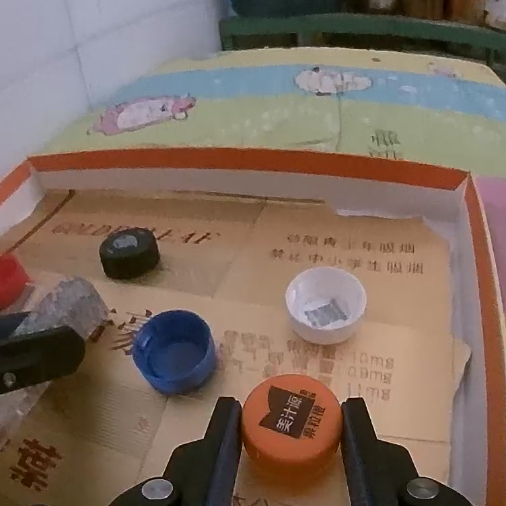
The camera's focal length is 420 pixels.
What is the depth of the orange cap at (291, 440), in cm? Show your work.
Real span ≈ 3.2 cm
Opposite edges: (291, 373), (291, 482)
Span in the image = 482 − 373 = 109 px
Distance = focal length × real span ÷ span in the image = 420 × 3.2 ÷ 109 = 12.3 cm
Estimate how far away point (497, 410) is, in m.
0.110
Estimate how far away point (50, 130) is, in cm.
38.2
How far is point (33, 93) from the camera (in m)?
0.342
